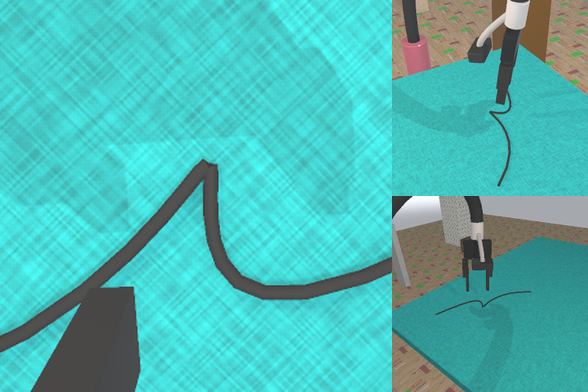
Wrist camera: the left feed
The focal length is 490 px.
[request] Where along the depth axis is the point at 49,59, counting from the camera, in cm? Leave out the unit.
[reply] 16.1
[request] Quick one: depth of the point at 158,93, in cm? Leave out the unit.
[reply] 16.3
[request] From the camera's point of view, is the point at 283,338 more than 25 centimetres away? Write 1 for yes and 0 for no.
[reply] 0
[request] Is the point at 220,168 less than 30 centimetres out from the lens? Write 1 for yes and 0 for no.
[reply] 1
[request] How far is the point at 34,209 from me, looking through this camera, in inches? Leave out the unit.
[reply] 6.6
